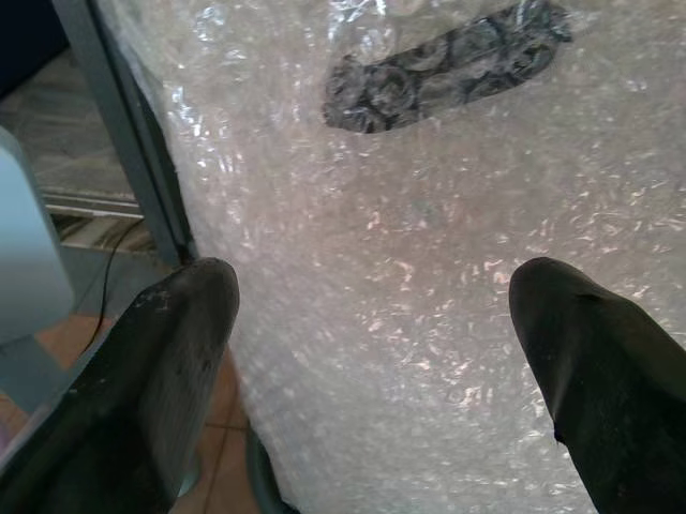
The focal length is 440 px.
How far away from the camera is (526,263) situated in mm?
99

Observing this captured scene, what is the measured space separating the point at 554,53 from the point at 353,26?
50mm

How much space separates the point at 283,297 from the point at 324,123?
0.238 feet

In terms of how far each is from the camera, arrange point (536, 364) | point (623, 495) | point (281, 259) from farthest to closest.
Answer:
point (281, 259)
point (536, 364)
point (623, 495)

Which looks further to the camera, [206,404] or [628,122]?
[628,122]

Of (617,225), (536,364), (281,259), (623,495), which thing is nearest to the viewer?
(623,495)

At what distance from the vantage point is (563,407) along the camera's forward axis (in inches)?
3.13

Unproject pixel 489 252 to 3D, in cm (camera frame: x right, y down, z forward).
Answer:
(4.4, -0.1, 13.4)

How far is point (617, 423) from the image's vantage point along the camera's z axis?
0.212ft

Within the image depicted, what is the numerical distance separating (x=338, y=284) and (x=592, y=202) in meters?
0.084

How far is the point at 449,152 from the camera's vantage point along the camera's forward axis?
12.2 cm

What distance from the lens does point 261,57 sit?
125 millimetres

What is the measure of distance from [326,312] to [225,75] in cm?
8.8

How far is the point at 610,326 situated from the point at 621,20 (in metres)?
0.075

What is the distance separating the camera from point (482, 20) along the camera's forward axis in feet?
0.333

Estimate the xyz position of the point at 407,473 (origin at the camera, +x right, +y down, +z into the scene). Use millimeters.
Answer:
(29, 101, 200)

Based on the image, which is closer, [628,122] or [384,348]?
[628,122]

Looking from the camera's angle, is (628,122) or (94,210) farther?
(94,210)

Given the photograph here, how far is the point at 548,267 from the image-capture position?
0.092m

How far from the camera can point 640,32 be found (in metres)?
0.100

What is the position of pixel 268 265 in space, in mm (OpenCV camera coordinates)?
(-29, 3, 165)

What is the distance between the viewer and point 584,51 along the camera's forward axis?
103 mm

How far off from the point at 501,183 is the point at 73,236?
1030 mm
